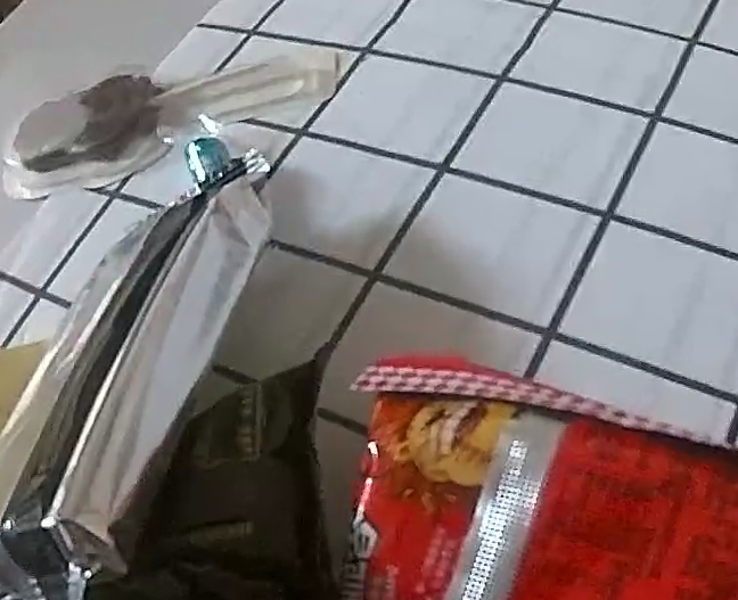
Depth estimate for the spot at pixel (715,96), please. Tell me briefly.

22.9 centimetres from the camera.

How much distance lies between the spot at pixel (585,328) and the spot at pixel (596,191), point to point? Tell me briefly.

About 4.3 centimetres.

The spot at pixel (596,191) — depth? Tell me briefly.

Estimated at 21.7 centimetres.

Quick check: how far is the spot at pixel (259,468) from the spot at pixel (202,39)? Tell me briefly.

That's roughly 19.4 centimetres.

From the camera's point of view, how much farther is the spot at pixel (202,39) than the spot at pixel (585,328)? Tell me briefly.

Something like 10.3 centimetres.

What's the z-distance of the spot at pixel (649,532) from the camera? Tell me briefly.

Roughly 11.4 centimetres from the viewpoint.

